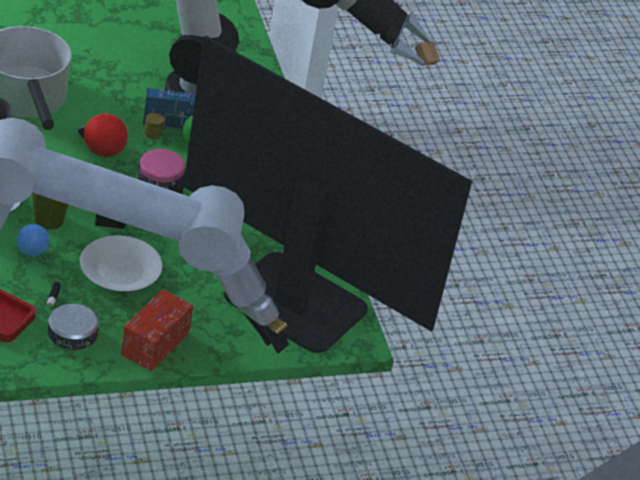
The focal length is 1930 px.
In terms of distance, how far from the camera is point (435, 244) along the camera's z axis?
3.150 metres

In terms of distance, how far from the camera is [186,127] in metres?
3.677

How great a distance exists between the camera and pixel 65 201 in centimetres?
288.6

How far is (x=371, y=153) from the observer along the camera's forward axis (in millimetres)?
3134

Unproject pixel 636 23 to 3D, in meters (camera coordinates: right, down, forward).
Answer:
(0.967, -0.661, 5.885)

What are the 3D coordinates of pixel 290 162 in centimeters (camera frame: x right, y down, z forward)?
(-5.0, -13.1, 325.2)

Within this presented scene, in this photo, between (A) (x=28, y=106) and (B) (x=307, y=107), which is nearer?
(B) (x=307, y=107)

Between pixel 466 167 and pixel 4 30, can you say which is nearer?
pixel 4 30

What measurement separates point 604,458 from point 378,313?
2.176 feet

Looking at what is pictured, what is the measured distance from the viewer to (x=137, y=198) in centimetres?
288.2

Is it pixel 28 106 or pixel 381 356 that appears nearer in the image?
pixel 381 356

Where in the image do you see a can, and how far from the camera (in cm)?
(73, 327), 324.5 cm

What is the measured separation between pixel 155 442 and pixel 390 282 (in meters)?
1.218

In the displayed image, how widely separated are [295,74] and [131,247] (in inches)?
59.02

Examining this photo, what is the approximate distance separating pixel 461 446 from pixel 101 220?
1.295 meters

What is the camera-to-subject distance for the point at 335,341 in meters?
3.359

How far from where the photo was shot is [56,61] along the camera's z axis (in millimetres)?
3787

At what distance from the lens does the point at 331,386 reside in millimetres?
4518
